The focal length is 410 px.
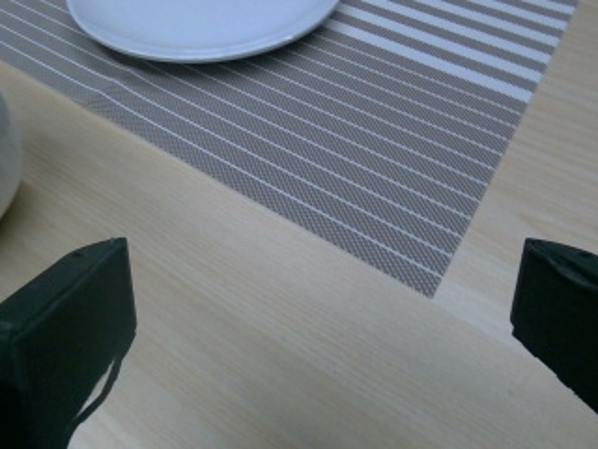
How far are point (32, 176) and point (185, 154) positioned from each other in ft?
0.274

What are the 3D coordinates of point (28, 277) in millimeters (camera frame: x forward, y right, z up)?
(183, -125, -25)

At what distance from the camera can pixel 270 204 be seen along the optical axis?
0.209m

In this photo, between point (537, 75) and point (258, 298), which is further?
point (537, 75)

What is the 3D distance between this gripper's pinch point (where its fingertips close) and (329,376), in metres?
0.077

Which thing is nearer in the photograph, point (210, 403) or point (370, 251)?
point (210, 403)

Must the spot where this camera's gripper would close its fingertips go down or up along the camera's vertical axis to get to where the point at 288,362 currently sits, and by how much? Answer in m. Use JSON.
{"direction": "down", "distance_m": 0.050}

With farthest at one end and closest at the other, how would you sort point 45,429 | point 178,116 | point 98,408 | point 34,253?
point 178,116 → point 34,253 → point 98,408 → point 45,429

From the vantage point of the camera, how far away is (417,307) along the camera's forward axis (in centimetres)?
18.2

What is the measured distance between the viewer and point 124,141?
0.230 meters

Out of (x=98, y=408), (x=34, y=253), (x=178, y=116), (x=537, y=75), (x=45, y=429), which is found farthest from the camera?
(x=537, y=75)

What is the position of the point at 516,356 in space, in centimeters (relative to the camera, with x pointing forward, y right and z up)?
(17.1, 9.1, -5.5)

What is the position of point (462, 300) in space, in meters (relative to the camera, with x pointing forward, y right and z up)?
(0.184, 0.073, -0.034)

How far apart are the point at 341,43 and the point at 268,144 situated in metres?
0.105

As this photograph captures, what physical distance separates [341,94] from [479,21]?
0.436 ft

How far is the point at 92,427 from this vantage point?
0.153 meters

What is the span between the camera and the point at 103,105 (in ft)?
0.804

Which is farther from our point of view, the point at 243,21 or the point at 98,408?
the point at 243,21

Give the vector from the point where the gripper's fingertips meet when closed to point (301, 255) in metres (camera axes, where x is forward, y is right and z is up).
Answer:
(0.082, -0.004, -0.008)

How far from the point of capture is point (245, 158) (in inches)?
8.86

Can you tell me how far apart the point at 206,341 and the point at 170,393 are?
2.4 centimetres

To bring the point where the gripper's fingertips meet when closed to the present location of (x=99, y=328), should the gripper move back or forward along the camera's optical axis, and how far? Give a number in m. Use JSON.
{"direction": "back", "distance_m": 0.040}

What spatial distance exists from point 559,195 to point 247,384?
7.26 inches

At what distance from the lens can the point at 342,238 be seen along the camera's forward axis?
19.9cm

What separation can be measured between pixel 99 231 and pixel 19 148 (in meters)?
0.053

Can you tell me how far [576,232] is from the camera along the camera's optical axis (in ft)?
0.669

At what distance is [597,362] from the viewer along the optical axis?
0.072 m
